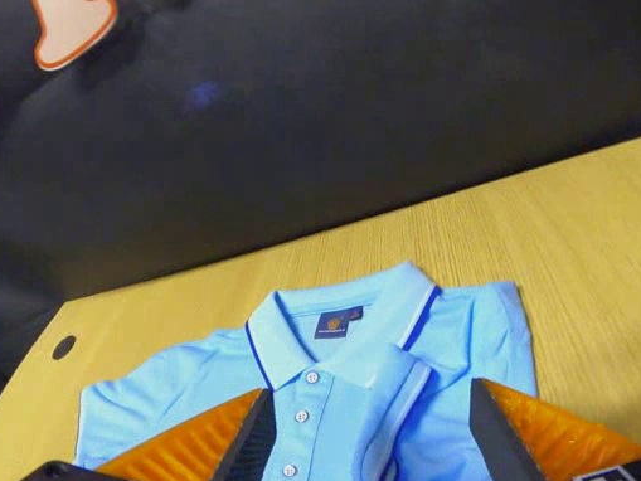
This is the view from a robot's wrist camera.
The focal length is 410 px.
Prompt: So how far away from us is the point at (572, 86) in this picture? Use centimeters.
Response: 31.6 centimeters, roughly.

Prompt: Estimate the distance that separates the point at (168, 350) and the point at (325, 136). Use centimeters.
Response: 29.1 centimeters or so.

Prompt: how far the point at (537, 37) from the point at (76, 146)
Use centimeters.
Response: Approximately 50.8 centimeters.

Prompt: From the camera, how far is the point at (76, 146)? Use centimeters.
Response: Approximately 39.5 centimeters.

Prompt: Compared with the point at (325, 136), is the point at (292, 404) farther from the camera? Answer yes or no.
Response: No.

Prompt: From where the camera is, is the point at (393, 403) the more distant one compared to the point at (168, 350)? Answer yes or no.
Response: No.

